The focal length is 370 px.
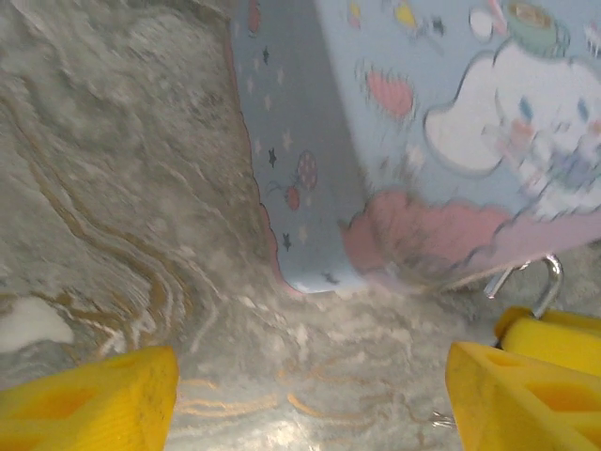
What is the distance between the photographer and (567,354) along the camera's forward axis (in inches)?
5.01

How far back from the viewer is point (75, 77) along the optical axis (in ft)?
0.448

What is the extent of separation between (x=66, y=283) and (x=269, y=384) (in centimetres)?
9.2

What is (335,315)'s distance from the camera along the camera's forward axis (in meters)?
0.181

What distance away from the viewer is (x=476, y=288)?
22.7 centimetres

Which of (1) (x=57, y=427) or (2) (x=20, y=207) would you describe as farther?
(2) (x=20, y=207)

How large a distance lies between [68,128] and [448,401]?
0.232 m

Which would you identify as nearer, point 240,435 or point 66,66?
point 66,66

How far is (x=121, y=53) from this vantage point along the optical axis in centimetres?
14.4

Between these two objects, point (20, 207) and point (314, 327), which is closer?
point (20, 207)

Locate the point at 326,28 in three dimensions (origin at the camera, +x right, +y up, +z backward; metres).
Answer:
(0.006, 0.053, -0.098)

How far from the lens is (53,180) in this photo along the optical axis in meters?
0.131

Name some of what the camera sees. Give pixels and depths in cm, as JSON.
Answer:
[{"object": "marble worktop", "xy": [121, 188], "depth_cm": 14.1}]

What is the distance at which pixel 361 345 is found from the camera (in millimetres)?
186

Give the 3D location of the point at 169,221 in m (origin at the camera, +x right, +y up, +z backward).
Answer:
(-0.055, 0.002, -0.149)

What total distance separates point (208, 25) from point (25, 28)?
6.7 centimetres

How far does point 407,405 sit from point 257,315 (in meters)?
0.101

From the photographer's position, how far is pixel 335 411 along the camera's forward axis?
177 mm
